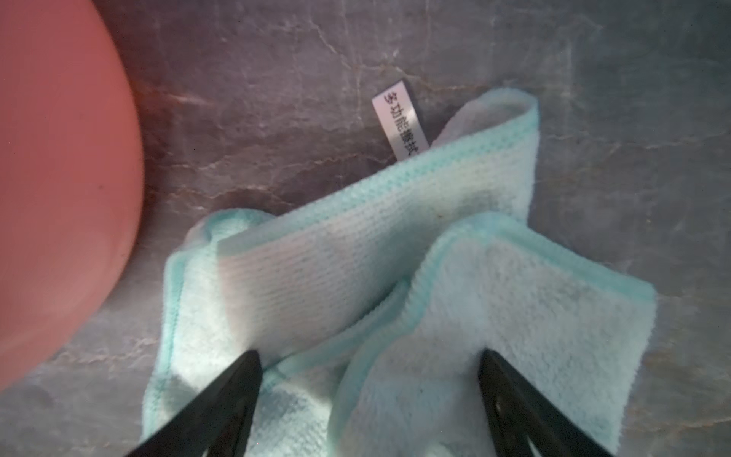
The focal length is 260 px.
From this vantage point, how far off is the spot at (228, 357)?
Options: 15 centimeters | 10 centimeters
10 centimeters

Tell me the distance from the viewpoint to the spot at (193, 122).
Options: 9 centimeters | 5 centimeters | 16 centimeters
9 centimeters

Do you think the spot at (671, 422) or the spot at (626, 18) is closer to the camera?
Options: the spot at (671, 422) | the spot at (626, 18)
the spot at (626, 18)

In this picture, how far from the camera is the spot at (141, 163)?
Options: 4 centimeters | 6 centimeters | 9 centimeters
9 centimeters

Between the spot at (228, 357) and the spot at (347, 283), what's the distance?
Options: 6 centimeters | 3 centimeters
6 centimeters

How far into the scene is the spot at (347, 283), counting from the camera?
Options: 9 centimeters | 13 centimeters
9 centimeters

